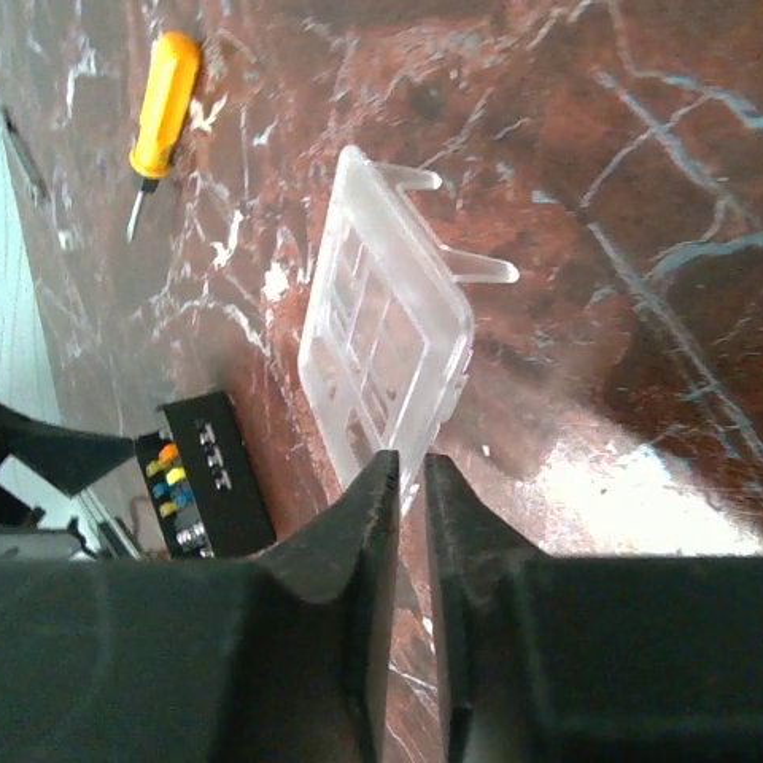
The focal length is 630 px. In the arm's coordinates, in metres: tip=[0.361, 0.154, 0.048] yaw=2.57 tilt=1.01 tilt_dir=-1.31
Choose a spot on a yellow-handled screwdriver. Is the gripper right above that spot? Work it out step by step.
Yellow-handled screwdriver: at (174, 54)
Where the gripper would land: (502, 426)
Offset right in the picture ≈ -0.170 m
Offset up in the picture ≈ 0.122 m
Picture right, in the arm's axes = (cos(yaw), sin(yaw)) = (cos(2.57), sin(2.57)) = (-0.841, 0.541)
Picture up, in the arm's axes = (-sin(yaw), cos(yaw)) = (-0.541, -0.841)
Move = offset right * picture right + offset up * picture up = -0.170 * (-0.841, 0.541) + 0.122 * (-0.541, -0.841) = (0.077, -0.195) m
New position = tip + move = (0.361, 0.154) + (0.077, -0.195) = (0.438, -0.041) m
Distance to move = sqrt(0.077^2 + (-0.195)^2) = 0.210 m
Lined up (within 0.02 m)? 0.210 >= 0.02, so no
